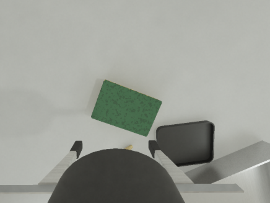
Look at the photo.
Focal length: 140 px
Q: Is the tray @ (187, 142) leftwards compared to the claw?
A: Nope.
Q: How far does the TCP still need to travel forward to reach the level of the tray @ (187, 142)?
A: Around 0.131 meters.
